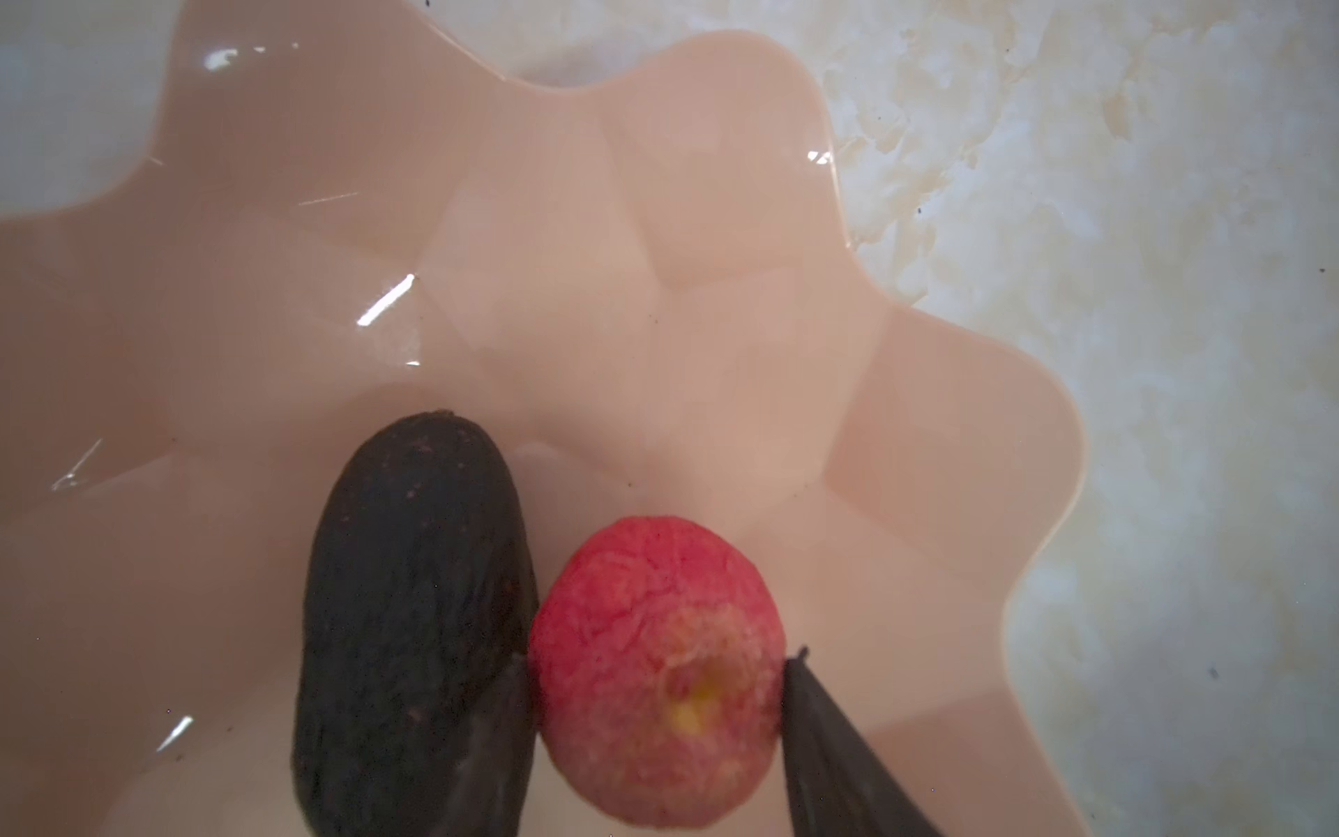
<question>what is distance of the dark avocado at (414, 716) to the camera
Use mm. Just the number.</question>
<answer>90</answer>
